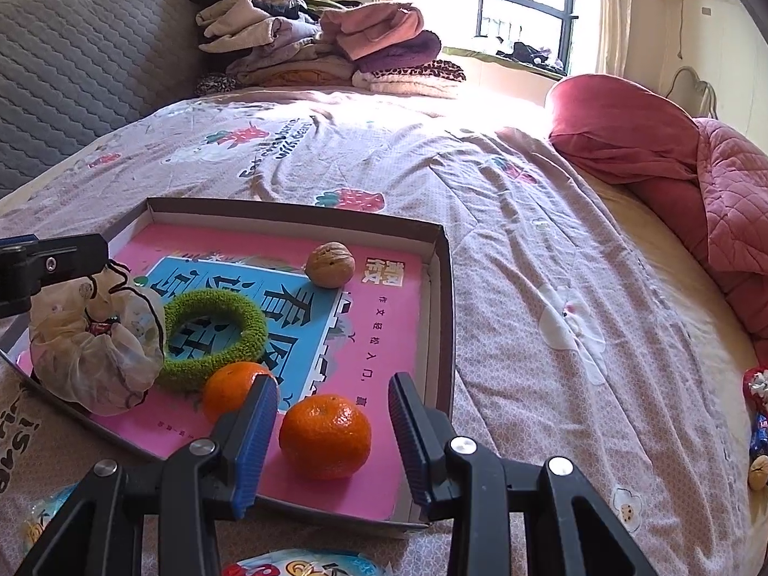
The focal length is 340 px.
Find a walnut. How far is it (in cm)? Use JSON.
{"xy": [331, 263], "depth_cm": 22.8}
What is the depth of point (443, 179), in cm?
39.1
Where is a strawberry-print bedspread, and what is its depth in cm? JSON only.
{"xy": [529, 219], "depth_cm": 32.9}
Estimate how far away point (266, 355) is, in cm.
19.8
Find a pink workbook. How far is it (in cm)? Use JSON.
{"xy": [382, 328], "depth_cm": 21.3}
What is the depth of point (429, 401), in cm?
16.6
